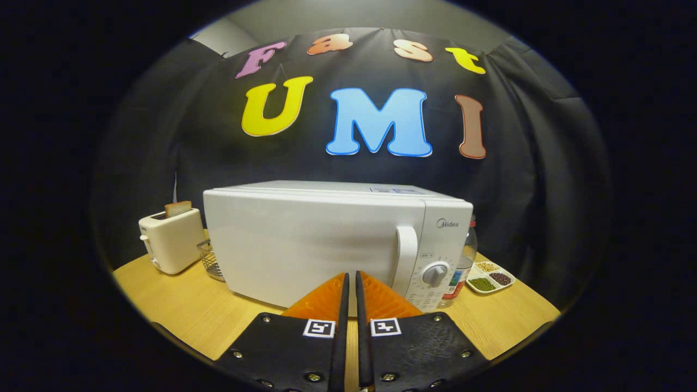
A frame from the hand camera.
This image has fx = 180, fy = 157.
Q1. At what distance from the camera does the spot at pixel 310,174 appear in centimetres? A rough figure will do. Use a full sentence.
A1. In this image, the depth of the spot at pixel 310,174 is roughly 58 cm.

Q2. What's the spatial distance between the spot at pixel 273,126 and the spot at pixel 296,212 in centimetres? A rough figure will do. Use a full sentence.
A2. distance from the spot at pixel 273,126 to the spot at pixel 296,212 is roughly 54 cm

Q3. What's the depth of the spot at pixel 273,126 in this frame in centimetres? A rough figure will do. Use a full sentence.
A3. The spot at pixel 273,126 lies at roughly 56 cm from the camera.

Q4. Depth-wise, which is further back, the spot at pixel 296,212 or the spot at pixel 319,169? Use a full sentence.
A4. Of the spot at pixel 296,212 and the spot at pixel 319,169, the more distant from the viewpoint is the spot at pixel 319,169.

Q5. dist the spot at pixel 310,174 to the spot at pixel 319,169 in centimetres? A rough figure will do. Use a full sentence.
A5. From the spot at pixel 310,174 to the spot at pixel 319,169 it is 4 cm.

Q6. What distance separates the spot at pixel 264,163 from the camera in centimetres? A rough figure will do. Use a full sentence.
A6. The distance between the lens and the spot at pixel 264,163 is 58 cm.

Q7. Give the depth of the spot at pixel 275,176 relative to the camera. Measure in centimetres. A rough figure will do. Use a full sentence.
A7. The camera's distance to the spot at pixel 275,176 comes out to 58 cm.

